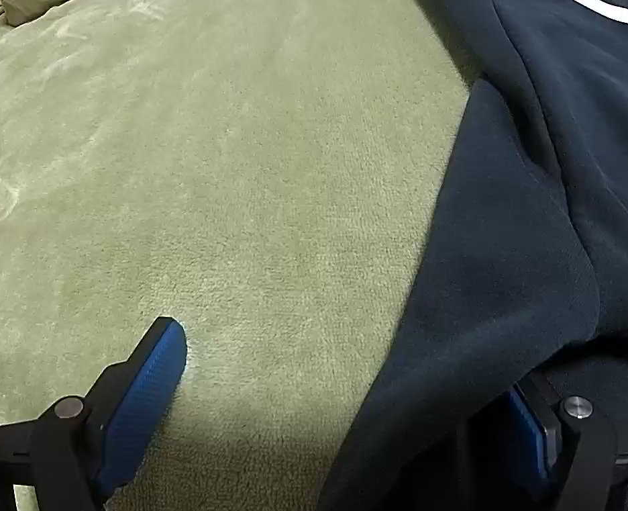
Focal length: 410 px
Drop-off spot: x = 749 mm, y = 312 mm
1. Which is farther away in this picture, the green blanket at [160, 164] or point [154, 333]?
the green blanket at [160, 164]
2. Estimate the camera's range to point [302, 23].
around 21.5cm
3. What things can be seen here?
There is a soft green blanket, a dark navy piece of fabric that looks like clothing, a bit of something tan in a corner, and two gripper fingers with blue pads.
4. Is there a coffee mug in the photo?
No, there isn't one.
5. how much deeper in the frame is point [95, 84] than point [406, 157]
around 5.7cm
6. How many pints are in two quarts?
Four pints
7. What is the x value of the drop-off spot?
The x value of the drop-off spot is 749 mm.
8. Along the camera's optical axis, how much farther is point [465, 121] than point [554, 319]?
around 6.1cm
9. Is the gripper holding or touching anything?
One finger seems to be touching the dark fabric, but the jaws are open and nothing is clearly gripped between them.
